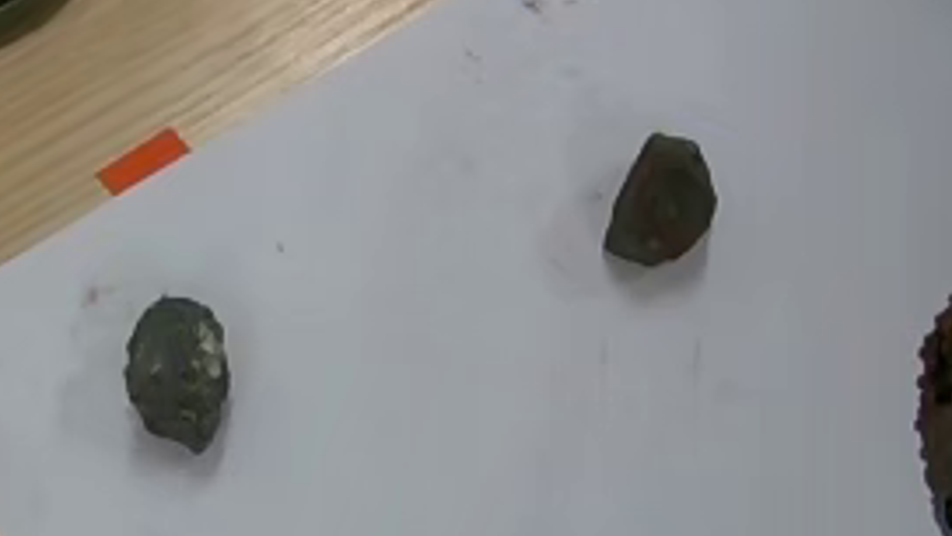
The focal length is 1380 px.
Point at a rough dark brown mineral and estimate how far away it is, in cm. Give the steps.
Position in the image: (176, 352)
Endpoints: (178, 299), (178, 443)
Span in pixels = 443 − 299 = 144 px
Actual span ≈ 2.7 cm
Depth = focal length × actual span / span in pixels = 1380 × 2.7 / 144 = 25.9 cm
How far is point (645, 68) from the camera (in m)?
0.30
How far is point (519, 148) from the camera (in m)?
0.30
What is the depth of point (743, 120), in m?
0.30
